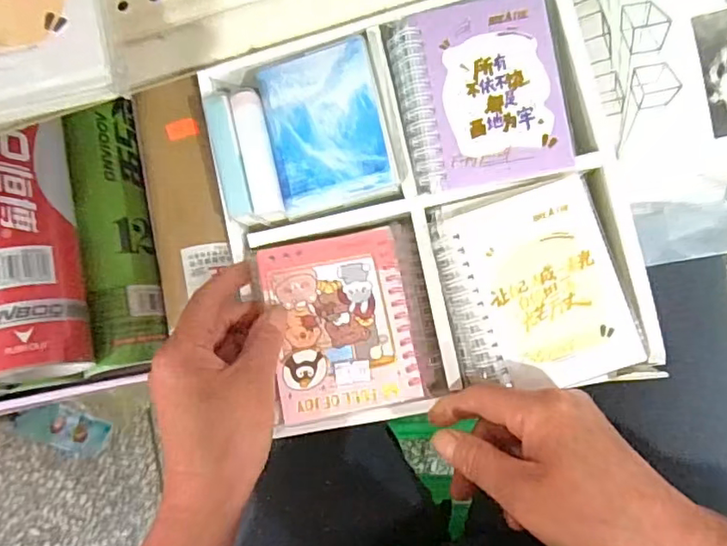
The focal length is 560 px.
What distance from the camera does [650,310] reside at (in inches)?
13.25

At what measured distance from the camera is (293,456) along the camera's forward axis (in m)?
0.418

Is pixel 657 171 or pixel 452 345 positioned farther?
pixel 657 171

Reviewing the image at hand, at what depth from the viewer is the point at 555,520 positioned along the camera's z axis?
25.8cm

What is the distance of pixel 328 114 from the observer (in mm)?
369

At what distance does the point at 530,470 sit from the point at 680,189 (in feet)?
0.794

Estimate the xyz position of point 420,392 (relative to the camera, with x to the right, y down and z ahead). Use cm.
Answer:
(3.5, 7.4, 34.9)

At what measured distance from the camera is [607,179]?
1.141 feet

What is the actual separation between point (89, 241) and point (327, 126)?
0.635 ft

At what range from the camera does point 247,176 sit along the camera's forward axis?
364 mm

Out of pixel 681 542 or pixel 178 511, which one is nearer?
pixel 681 542

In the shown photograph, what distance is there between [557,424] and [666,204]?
0.667ft

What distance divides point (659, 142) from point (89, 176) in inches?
16.07

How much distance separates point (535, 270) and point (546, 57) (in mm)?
131

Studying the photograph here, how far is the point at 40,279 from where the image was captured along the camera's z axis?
0.358 metres

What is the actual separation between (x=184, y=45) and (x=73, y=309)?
0.683 feet

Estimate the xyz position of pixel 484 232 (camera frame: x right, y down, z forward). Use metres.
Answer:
(0.073, -0.024, 0.339)

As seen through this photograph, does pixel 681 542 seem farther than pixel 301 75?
No

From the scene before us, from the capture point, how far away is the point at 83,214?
0.410m

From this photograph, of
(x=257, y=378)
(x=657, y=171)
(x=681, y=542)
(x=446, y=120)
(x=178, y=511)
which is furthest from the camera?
(x=657, y=171)

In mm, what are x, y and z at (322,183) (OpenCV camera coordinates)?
(-27, -58, 366)

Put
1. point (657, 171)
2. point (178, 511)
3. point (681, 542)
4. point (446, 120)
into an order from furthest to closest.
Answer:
1. point (657, 171)
2. point (446, 120)
3. point (178, 511)
4. point (681, 542)

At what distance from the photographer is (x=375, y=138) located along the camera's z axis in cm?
36.2
